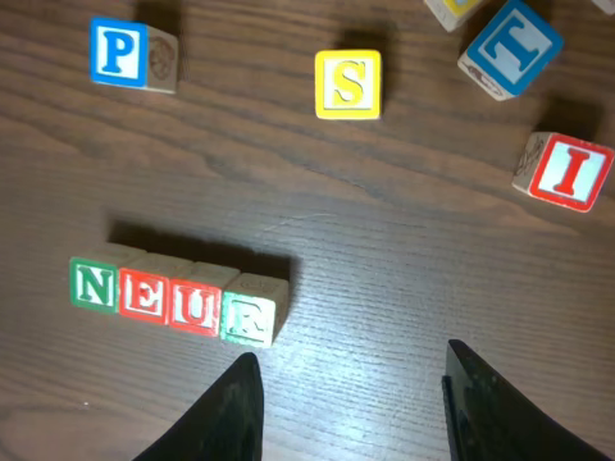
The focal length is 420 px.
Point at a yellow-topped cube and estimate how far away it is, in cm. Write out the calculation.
Pixel: (349, 68)
Edges: (348, 50), (348, 119)
Apparent size = 119 − 50 = 69 px
Real size ≈ 3.0 cm
Distance = focal length × real size / apparent size = 420 × 3.0 / 69 = 18.3 cm
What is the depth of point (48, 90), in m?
0.243
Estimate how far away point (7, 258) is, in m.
0.273
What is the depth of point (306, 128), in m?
0.227
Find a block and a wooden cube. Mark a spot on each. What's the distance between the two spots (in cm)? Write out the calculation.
Block: at (565, 164), depth ≈ 18.5 cm
Wooden cube: at (135, 51), depth ≈ 20.0 cm
Offset in the image plane ≈ 20.9 cm
Depth offset = 20.0 − 18.5 = 1.5 cm
Distance = √(offset in the image plane² + depth offset²) = √(20.9² + 1.5²) = 21.0 cm
